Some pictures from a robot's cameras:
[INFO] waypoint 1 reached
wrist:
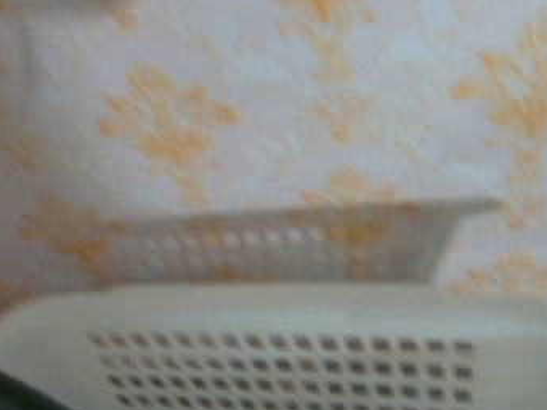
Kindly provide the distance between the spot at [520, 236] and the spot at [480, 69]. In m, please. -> 0.096 m.
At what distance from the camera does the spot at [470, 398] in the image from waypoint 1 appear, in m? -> 0.258 m.
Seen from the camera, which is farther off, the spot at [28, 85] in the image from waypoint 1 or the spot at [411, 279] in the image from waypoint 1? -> The spot at [411, 279] in the image from waypoint 1.
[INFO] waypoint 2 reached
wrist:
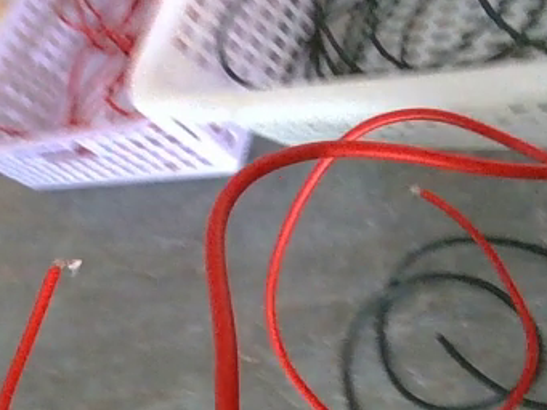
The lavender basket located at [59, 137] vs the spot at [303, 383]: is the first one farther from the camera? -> Yes.
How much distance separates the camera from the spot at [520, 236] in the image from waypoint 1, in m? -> 0.291 m.
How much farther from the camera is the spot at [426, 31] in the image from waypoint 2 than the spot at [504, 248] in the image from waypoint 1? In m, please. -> 0.063 m.
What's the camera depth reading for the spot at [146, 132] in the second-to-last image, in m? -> 0.263 m.
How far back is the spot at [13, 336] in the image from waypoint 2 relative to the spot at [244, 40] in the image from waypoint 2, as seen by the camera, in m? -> 0.095 m.
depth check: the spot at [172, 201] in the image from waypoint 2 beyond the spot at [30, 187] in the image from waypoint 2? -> No.
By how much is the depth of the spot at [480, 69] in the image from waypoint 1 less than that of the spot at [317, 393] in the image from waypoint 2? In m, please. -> 0.076 m.
